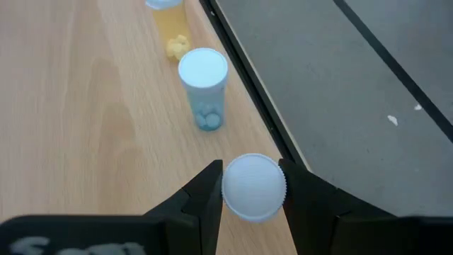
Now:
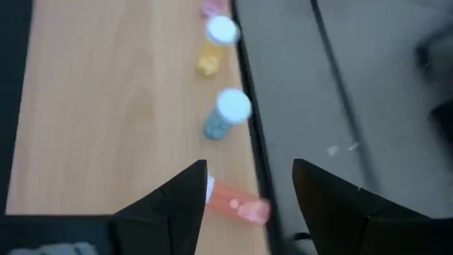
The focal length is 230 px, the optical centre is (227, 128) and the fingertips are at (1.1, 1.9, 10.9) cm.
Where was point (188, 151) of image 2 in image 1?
[183, 157]
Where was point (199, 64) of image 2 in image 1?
[168, 49]
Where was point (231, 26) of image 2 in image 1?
out of view
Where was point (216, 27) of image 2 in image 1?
out of view
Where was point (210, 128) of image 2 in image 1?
[202, 117]
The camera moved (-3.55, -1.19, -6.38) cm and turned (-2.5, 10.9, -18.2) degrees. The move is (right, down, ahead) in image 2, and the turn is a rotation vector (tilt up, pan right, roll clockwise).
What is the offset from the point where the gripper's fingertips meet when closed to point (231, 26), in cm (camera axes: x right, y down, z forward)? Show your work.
Match in image 1: out of view, so can't triangulate
Estimated depth ~ 19.4 cm
Right of the camera = (x - centre x) * depth / focal length = (231 - 227) * 19.4 / 230 = 0.3 cm
Down from the camera = (y - centre y) * depth / focal length = (26 - 128) * 19.4 / 230 = -8.6 cm
From the fingertips = (right, down, depth) - fingertips = (0.3, -8.6, 19.4) - (1.1, 1.9, 10.9) = (-0.8, -10.5, 8.5) cm
Is that point where the fingertips would close? no
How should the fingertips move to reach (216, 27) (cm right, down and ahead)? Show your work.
Match in image 1: out of view, so can't triangulate
Estimated depth ~ 19.1 cm
Right of the camera = (x - centre x) * depth / focal length = (216 - 227) * 19.1 / 230 = -0.9 cm
Down from the camera = (y - centre y) * depth / focal length = (27 - 128) * 19.1 / 230 = -8.4 cm
From the fingertips = (right, down, depth) - fingertips = (-0.9, -8.4, 19.1) - (1.1, 1.9, 10.9) = (-2.0, -10.3, 8.2) cm
Is that point where the fingertips would close? no
